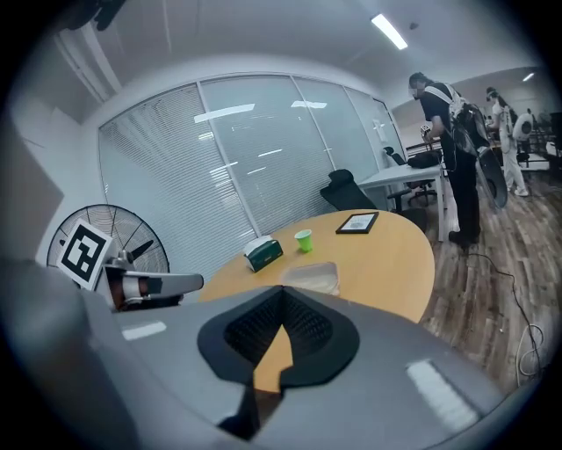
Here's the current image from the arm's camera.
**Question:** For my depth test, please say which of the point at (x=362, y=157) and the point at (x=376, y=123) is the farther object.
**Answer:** point at (x=376, y=123)

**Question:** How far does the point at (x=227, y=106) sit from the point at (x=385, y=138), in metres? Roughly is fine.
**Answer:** 2.89

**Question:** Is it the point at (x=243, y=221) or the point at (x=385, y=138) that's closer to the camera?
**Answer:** point at (x=243, y=221)

